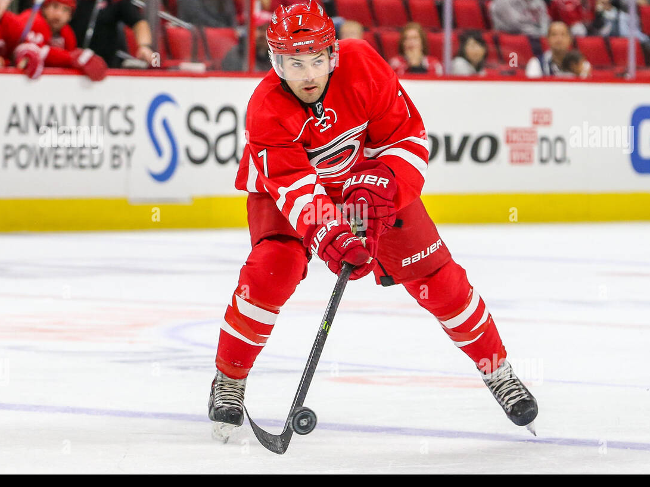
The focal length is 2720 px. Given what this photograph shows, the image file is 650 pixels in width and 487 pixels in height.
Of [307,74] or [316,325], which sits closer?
[307,74]

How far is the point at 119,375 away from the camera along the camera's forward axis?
7.92m

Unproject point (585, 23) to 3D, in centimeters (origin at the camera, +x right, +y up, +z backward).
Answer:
(186, 157, -1941)

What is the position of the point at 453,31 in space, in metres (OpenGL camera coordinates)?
(0.89, 1.47, -18.87)

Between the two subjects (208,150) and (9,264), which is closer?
(9,264)

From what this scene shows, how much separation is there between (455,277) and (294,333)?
295cm

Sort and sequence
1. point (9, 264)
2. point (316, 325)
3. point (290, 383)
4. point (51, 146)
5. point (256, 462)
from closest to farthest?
point (256, 462) → point (290, 383) → point (316, 325) → point (9, 264) → point (51, 146)

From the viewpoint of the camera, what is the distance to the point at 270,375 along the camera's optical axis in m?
8.02

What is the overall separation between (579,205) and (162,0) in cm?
425

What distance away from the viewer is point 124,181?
17271 mm

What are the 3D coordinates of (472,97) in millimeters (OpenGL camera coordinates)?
(1035, 1025, -19137)

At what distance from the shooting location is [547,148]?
1959 centimetres

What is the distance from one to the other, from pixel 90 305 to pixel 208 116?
7076 millimetres

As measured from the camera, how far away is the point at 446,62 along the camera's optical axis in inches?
749

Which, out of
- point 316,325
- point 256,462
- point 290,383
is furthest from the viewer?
point 316,325

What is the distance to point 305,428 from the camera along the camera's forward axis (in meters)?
6.14

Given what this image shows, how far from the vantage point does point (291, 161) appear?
634 centimetres

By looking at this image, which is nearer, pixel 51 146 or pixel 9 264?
pixel 9 264

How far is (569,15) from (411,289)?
511 inches

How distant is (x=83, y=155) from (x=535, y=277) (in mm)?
4835

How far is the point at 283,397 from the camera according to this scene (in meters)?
7.38

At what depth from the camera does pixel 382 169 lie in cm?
643

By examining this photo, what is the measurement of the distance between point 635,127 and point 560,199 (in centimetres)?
88
